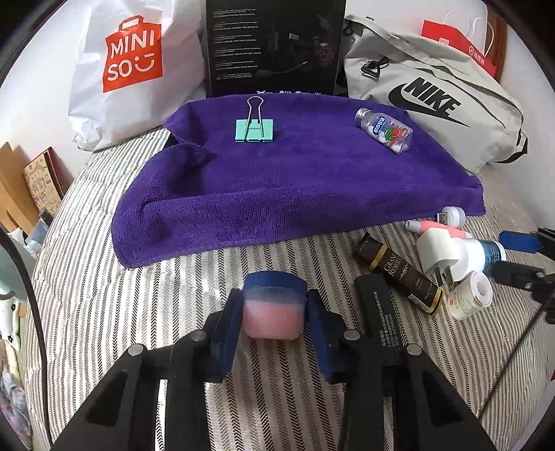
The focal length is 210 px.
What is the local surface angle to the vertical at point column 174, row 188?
approximately 22 deg

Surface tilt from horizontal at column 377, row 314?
approximately 8 deg

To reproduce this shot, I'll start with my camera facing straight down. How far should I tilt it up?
approximately 38 deg

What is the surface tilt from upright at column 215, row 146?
approximately 87 deg

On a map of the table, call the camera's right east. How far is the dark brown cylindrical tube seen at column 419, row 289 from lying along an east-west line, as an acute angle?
approximately 42 deg

